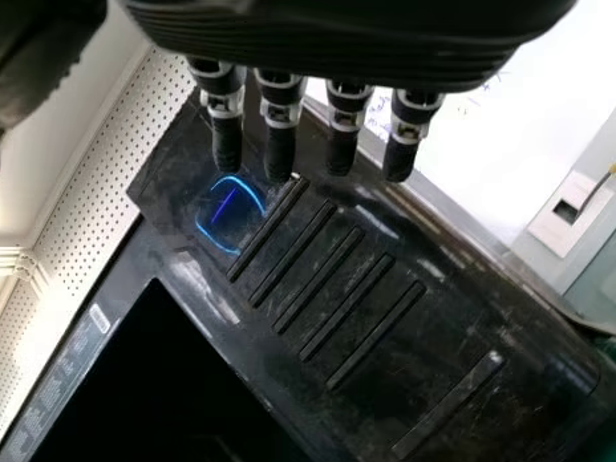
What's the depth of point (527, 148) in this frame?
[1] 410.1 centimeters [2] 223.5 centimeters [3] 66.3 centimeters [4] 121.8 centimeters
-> 3
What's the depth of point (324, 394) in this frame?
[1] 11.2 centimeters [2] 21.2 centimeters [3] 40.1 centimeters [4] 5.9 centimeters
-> 2
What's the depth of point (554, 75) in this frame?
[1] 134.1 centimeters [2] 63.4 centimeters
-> 2
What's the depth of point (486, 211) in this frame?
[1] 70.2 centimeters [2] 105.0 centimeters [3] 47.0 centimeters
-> 1
